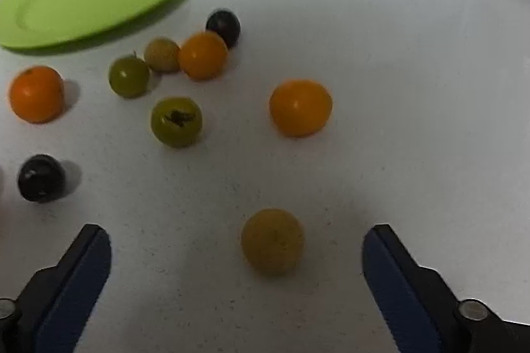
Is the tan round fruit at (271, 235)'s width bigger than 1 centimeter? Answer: yes
